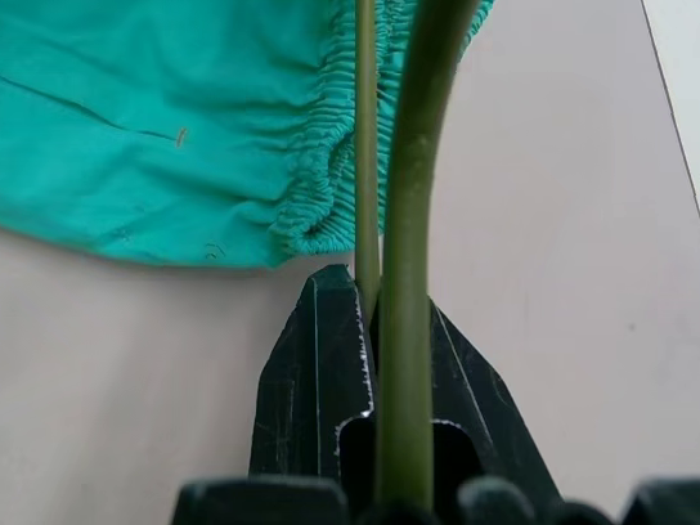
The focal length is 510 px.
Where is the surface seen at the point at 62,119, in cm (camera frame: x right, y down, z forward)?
(-8.7, -4.4, 15.0)

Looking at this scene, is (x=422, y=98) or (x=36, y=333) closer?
(x=422, y=98)

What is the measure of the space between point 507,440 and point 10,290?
0.482ft

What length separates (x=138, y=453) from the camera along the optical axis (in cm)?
15.4

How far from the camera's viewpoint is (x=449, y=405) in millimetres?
64

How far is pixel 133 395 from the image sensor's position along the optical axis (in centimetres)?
15.5

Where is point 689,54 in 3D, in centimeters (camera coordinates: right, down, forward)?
(20.2, -12.4, 31.1)

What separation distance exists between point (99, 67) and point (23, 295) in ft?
0.245

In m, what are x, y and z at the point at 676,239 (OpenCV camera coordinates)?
(0.173, -0.012, 0.278)

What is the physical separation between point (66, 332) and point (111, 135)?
6.2 centimetres

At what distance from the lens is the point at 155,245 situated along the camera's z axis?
0.150 meters

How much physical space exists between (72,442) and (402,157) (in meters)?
0.141

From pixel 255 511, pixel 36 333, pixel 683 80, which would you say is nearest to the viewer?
pixel 255 511

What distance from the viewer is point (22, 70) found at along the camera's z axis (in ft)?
0.487

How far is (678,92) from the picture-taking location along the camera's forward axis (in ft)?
0.987

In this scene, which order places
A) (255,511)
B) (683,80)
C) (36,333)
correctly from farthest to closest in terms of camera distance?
(683,80) → (36,333) → (255,511)

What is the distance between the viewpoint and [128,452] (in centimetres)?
15.3

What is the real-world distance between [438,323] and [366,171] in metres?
0.030

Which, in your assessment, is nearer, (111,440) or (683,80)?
(111,440)

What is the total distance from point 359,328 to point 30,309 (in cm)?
12.4

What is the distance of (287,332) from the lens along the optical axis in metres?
0.073

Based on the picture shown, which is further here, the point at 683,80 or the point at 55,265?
the point at 683,80

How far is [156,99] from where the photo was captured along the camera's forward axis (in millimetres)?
160
